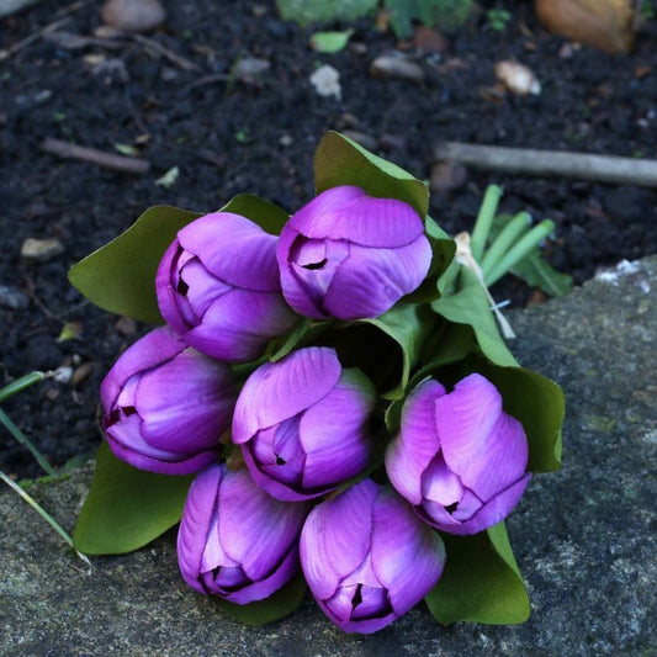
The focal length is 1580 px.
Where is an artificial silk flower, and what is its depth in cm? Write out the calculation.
Pixel: (459, 456)
Edges: (436, 381), (475, 533)
Span in the image = √((475 − 436)² + (533 − 381)²) = 157 px
Actual span ≈ 4.6 cm
Depth = focal length × actual span / span in the image = 1580 × 4.6 / 157 = 46.3 cm
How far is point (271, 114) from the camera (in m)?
0.832
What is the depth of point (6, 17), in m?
0.879
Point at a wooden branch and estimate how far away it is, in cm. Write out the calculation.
Pixel: (95, 157)
Edges: (41, 144), (148, 169)
Span in the image = √((148 − 41)² + (169 − 144)²) = 110 px
Actual span ≈ 5.5 cm
Depth = focal length × actual span / span in the image = 1580 × 5.5 / 110 = 79.0 cm
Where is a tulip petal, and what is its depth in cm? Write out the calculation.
Pixel: (358, 218)
Edges: (293, 215), (423, 224)
Span in the image = √((423 − 293)² + (224 − 215)²) = 130 px
Actual span ≈ 3.9 cm
Depth = focal length × actual span / span in the image = 1580 × 3.9 / 130 = 47.4 cm
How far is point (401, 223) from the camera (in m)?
0.476
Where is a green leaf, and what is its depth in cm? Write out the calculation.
Pixel: (131, 265)
Edges: (99, 306), (178, 208)
Span in the image = √((178 − 99)² + (306 − 208)²) = 126 px
Actual span ≈ 4.2 cm
Depth = focal length × actual span / span in the image = 1580 × 4.2 / 126 = 52.7 cm
